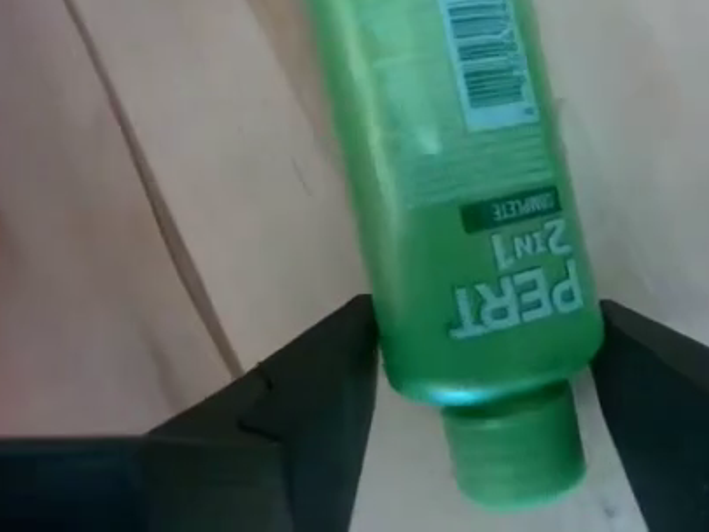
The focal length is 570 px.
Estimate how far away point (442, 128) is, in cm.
8.2
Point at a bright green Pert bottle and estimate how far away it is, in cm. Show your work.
Pixel: (456, 165)
Edge pixels: (357, 225), (569, 178)
Span in the image = sqrt((569 - 357)^2 + (225 - 178)^2) = 217 px
Physical span ≈ 3.4 cm
Distance = focal length * physical span / span in the image = 570 * 3.4 / 217 = 8.9 cm
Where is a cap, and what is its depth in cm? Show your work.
Pixel: (515, 448)
Edge pixels: (454, 464), (577, 437)
Span in the image = sqrt((577 - 454)^2 + (464 - 437)^2) = 126 px
Physical span ≈ 2.0 cm
Distance = focal length * physical span / span in the image = 570 * 2.0 / 126 = 9.0 cm
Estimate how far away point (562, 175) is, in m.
0.09
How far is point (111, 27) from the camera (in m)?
0.11
